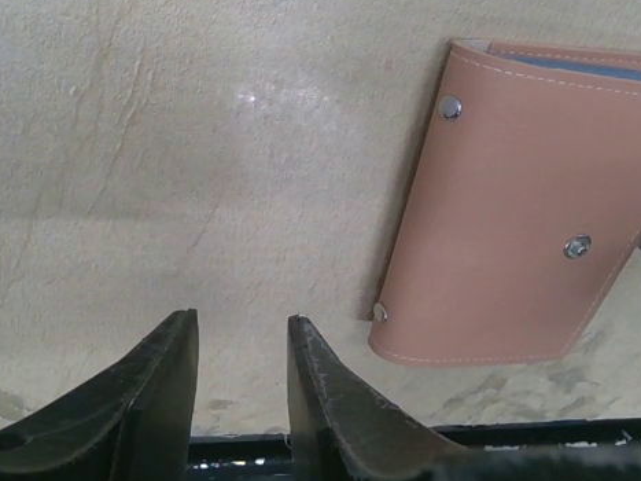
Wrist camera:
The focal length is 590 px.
Question: Give me the range from the camera to the spot at pixel [51, 204].
[A] 8cm
[B] 2cm
[C] 16cm
[D] 4cm
Answer: C

Question: does the spot at pixel [593, 94] sit closer to the lens than the spot at pixel [470, 415] does
[A] No
[B] Yes
Answer: B

Question: Compute the depth of the spot at pixel [597, 151] in camera coordinates.
[A] 36cm
[B] 25cm
[C] 17cm
Answer: C

Question: What's the camera's distance to the spot at pixel [192, 179]?
[A] 8cm
[B] 33cm
[C] 65cm
[D] 17cm
Answer: D

Question: What's the distance between the spot at pixel [597, 151] and the spot at pixel [593, 94] in centimetres? A rough figure will do.
Answer: 2cm

Question: How much is the distance from the spot at pixel [192, 179] to the spot at pixel [470, 415]?
[A] 17cm
[B] 8cm
Answer: A

Question: What depth does the camera see the spot at pixel [180, 279] at?
[A] 4cm
[B] 19cm
[C] 39cm
[D] 9cm
Answer: B

